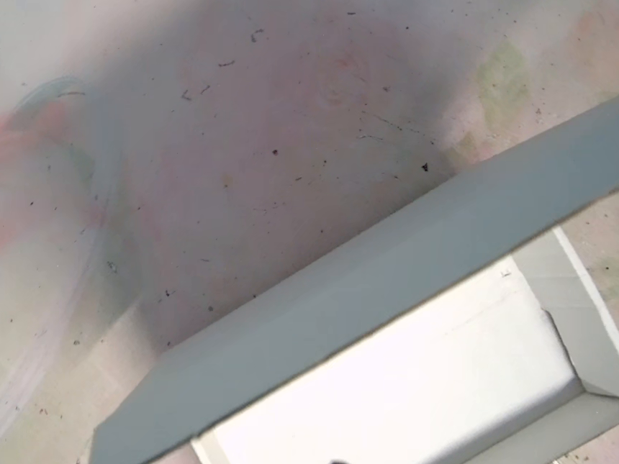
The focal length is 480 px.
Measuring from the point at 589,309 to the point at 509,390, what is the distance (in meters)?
0.057

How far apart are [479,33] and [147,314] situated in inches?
10.06

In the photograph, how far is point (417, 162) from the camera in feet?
1.047

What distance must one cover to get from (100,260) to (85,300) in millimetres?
24

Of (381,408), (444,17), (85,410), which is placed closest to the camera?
(85,410)

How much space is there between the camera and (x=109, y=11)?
0.285 meters

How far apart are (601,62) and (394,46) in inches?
4.58

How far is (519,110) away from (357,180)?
0.101 meters

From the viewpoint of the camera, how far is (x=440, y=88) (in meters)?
0.325

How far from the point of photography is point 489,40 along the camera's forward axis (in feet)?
1.094

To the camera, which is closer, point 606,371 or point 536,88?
point 606,371

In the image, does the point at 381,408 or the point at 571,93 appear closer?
the point at 381,408

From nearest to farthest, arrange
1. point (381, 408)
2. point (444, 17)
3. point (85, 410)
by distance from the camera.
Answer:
point (85, 410)
point (381, 408)
point (444, 17)

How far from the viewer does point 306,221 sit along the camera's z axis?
0.303 meters

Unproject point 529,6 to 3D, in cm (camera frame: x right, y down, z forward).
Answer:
(12.3, -12.7, 34.0)

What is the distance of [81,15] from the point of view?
28.1cm

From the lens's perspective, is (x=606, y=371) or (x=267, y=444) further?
(x=606, y=371)

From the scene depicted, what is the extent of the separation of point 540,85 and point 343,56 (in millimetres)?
113

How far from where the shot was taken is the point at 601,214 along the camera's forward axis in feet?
1.112

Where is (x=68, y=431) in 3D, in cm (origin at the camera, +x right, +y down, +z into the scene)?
(-14.2, 11.2, 26.4)

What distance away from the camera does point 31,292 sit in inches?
10.38

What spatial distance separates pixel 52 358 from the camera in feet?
0.868

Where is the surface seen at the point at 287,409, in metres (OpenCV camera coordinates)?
(-0.016, 0.096, 0.293)
